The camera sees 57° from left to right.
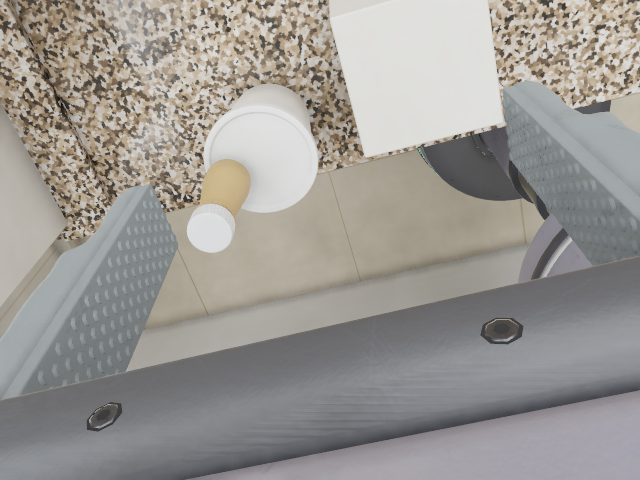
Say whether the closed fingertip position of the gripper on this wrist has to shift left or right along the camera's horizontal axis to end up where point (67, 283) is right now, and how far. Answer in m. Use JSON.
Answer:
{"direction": "left", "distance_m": 0.062}

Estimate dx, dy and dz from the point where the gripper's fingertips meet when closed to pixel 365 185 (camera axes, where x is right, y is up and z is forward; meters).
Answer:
(0.124, 0.131, 1.451)

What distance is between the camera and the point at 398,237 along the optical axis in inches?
67.60

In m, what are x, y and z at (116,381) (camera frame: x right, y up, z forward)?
(-0.028, -0.019, 0.080)

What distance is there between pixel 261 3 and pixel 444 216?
1.22 meters

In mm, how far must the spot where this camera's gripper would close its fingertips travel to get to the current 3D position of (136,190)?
60

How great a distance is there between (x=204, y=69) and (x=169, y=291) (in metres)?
1.33

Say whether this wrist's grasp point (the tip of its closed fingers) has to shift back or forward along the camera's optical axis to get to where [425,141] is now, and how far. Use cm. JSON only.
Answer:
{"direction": "forward", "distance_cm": 27.3}

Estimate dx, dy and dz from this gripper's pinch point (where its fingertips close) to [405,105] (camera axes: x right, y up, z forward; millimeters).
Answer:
(62, 81, 259)

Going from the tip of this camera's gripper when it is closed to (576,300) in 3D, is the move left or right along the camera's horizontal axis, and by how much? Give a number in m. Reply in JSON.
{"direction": "right", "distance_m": 0.027}

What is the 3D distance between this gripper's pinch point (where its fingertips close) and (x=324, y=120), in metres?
0.43

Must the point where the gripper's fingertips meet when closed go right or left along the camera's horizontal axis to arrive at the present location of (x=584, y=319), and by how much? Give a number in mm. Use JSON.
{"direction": "right", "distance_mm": 27}

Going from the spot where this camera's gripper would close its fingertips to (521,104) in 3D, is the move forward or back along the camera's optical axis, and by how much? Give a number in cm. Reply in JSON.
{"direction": "back", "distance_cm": 2.9}

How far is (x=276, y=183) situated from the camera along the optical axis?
0.52 meters

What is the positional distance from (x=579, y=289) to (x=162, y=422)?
53 mm

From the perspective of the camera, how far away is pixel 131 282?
15.6cm

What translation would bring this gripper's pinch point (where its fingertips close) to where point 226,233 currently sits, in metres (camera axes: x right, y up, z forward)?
(-0.072, -0.017, 0.246)

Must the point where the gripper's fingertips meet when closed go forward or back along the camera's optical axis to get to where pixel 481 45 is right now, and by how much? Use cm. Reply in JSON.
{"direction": "forward", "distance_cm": 23.7}

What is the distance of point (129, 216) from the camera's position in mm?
166

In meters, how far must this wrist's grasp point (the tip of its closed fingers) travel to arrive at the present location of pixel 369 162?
1.44
